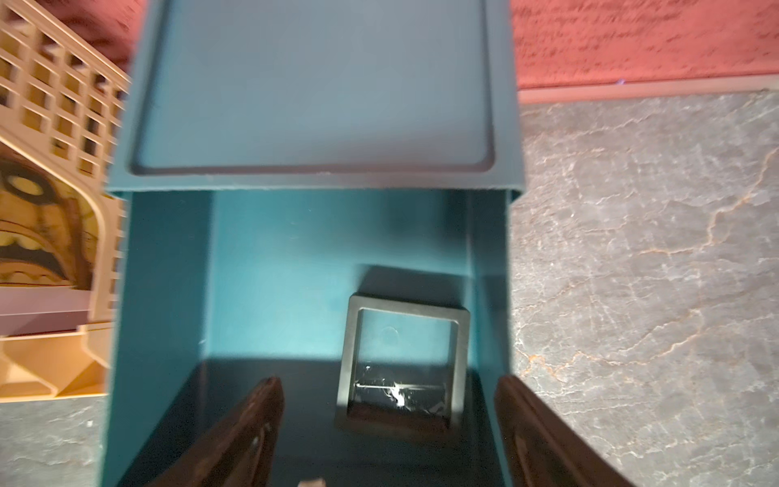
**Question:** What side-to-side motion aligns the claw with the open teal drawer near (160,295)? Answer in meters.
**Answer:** Left 0.123 m.

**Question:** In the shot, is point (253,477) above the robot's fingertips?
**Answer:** No.

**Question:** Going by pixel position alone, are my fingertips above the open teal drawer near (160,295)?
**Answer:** No.

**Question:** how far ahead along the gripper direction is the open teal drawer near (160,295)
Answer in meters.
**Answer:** Approx. 0.057 m.

